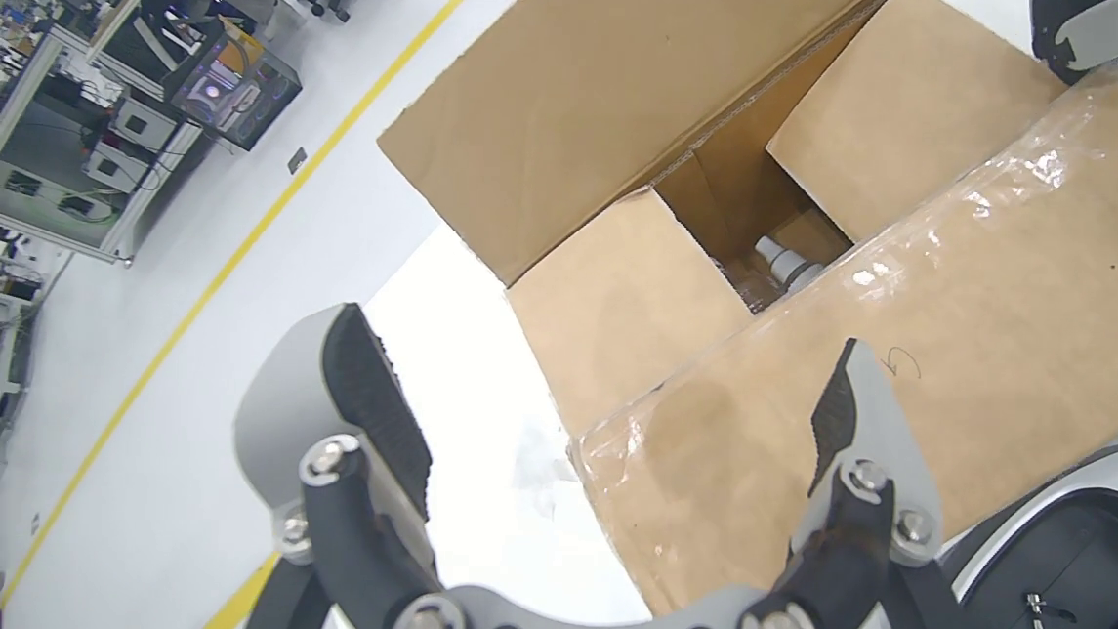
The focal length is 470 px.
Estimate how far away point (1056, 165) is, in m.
0.193
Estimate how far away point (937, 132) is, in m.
0.251
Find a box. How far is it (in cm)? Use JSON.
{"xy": [730, 67], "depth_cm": 28.4}
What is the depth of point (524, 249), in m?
0.320
